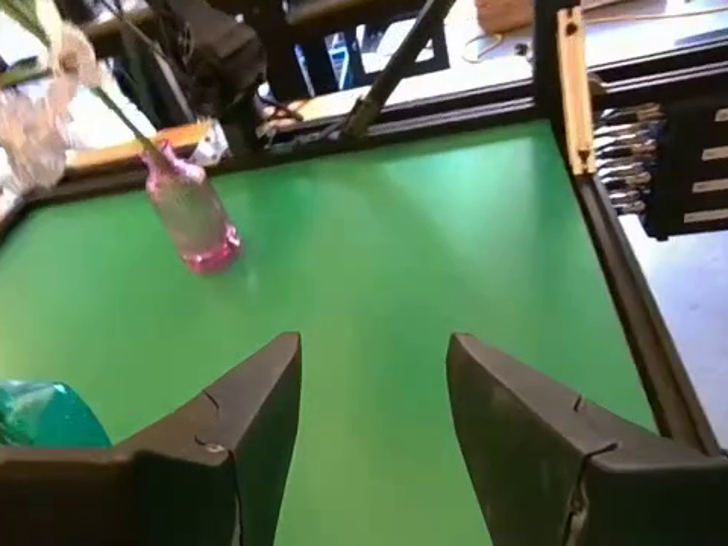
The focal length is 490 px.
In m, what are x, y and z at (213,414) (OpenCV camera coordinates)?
(-0.021, 0.020, 0.068)

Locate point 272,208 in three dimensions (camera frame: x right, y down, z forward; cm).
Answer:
(-10.9, -7.6, 57.4)

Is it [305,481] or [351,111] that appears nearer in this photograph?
[305,481]

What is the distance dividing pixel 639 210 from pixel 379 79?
1.122 feet

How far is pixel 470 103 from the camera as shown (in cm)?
62.1

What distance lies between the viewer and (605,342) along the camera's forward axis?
1.147 feet

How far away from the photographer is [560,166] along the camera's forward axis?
0.52m

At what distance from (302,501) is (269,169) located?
1.474ft

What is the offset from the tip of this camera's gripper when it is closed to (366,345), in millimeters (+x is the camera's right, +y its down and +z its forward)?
(0, 37, 282)

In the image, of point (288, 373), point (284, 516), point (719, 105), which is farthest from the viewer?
point (719, 105)

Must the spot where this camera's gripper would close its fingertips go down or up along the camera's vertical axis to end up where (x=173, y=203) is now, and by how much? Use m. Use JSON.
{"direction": "up", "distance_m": 0.081}

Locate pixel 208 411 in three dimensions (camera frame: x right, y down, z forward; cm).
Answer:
(-2.2, 2.0, 6.9)

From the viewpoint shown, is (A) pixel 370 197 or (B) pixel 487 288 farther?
(A) pixel 370 197

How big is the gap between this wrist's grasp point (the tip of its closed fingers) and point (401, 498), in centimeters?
22.0

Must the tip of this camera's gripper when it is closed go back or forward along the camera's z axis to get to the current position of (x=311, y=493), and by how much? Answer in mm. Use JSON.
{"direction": "forward", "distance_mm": 199}

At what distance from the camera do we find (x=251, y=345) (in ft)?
1.37

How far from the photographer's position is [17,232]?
68.8cm

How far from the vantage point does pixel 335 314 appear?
42.4cm

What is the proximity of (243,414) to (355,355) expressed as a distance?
1.053ft

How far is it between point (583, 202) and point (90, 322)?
498 mm

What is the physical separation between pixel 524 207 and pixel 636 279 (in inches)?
5.11

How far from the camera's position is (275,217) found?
0.56 meters

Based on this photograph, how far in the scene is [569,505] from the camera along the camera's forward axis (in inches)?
2.21

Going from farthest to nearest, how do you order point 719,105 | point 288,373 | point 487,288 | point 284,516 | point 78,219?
1. point 78,219
2. point 719,105
3. point 487,288
4. point 284,516
5. point 288,373

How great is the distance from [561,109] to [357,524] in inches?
18.84

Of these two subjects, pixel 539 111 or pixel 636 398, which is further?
pixel 539 111

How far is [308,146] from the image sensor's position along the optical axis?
62.8 centimetres
